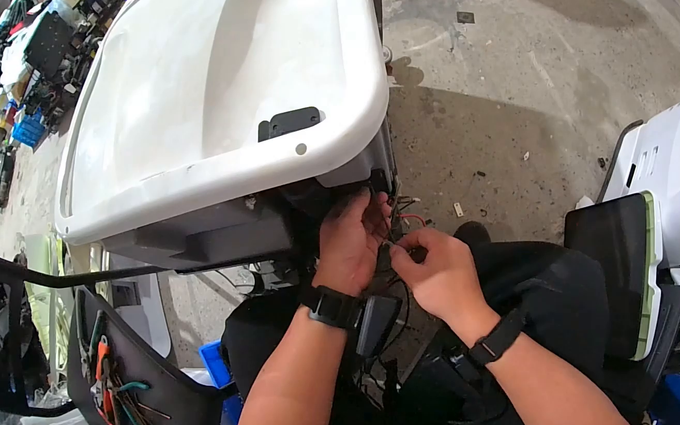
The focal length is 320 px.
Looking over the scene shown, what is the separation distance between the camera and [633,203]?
44.1 centimetres

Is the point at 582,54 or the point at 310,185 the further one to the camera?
the point at 582,54

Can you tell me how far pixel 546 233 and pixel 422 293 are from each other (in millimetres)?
644

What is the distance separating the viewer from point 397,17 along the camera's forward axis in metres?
0.974

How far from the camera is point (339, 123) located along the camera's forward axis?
20.1cm

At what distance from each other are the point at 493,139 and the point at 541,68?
0.350m

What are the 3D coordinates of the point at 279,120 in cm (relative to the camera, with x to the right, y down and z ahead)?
(-4.9, -6.9, 23.8)

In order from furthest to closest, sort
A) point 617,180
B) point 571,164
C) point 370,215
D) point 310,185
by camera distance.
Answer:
point 571,164 → point 617,180 → point 370,215 → point 310,185

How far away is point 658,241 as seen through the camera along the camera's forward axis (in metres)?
0.385

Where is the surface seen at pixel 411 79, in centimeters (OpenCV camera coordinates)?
(20.6, -41.2, 90.7)

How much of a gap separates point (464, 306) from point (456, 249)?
0.058m

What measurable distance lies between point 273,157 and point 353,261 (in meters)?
0.165

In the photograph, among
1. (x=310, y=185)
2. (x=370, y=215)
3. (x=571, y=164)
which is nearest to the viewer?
(x=310, y=185)

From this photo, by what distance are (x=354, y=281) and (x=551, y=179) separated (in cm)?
72.8

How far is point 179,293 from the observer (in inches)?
36.46

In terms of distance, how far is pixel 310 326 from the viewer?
30.4cm

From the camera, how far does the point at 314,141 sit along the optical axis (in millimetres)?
202

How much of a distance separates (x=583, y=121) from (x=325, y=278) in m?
0.946

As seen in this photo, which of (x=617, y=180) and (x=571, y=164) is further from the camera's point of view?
(x=571, y=164)

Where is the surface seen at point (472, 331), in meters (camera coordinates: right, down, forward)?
(0.119, 0.114, 0.266)

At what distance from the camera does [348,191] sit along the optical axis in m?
0.395

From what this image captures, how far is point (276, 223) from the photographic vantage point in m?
0.423

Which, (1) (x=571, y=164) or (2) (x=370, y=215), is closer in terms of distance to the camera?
(2) (x=370, y=215)
